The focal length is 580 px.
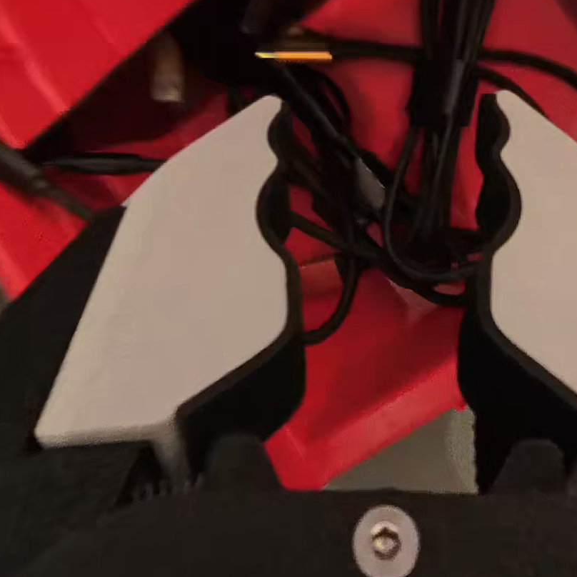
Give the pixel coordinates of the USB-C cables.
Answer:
(420,122)

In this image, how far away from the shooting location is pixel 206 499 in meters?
0.06

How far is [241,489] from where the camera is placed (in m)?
0.07

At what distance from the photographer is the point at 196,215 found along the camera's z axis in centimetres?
9.5

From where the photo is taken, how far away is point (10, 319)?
84 mm

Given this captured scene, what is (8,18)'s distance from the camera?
0.734 feet

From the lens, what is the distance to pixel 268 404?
0.08 metres
